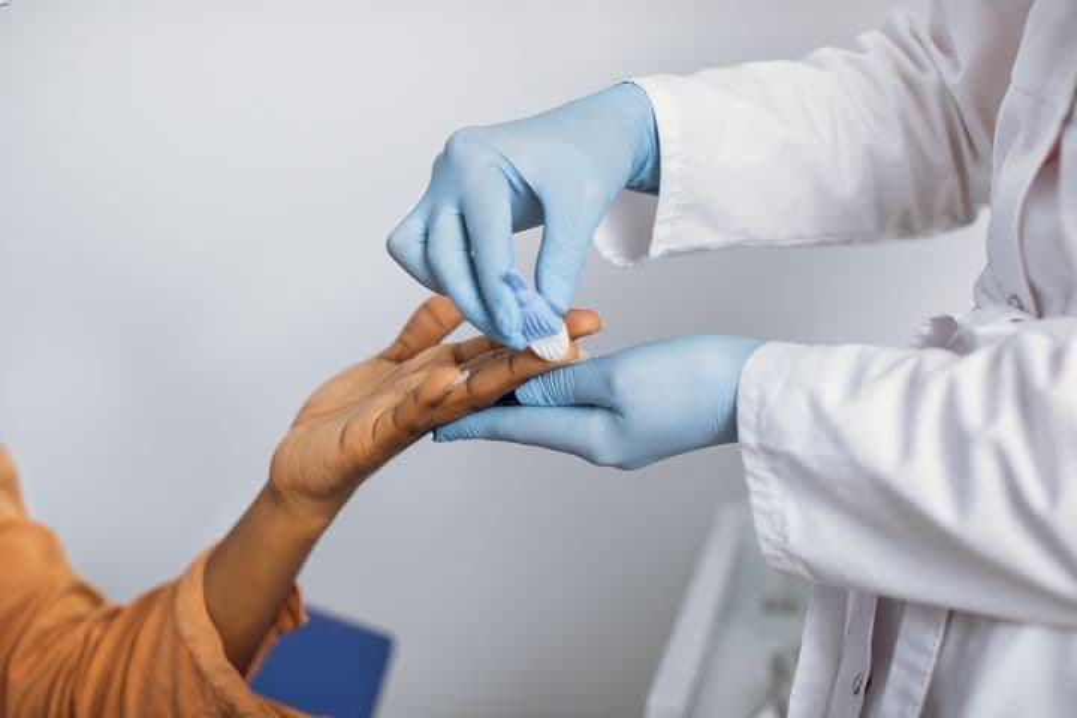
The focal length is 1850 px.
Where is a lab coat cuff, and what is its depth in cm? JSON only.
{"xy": [759, 452], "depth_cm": 103.4}
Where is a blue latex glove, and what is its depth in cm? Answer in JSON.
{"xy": [626, 403], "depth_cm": 106.5}
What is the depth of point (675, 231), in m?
1.249
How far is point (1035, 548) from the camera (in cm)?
96.5
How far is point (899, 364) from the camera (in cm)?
100.7
